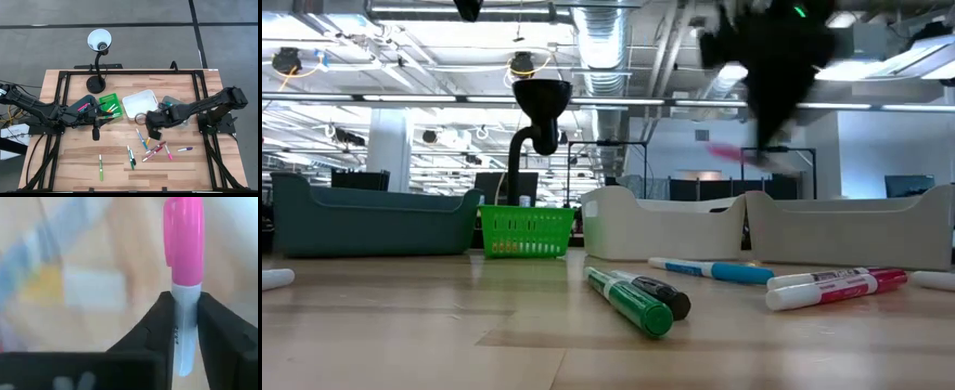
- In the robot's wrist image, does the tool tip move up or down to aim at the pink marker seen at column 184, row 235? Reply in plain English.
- In the wrist camera frame, the gripper points at the pink marker seen at column 184, row 235 by going up.
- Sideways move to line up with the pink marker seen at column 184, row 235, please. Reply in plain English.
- For the fingers to line up with the pink marker seen at column 184, row 235, the hand should shift 0.2 cm to the left.
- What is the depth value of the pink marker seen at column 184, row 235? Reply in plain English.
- The distance between the camera and the pink marker seen at column 184, row 235 comes out to 9.2 cm.
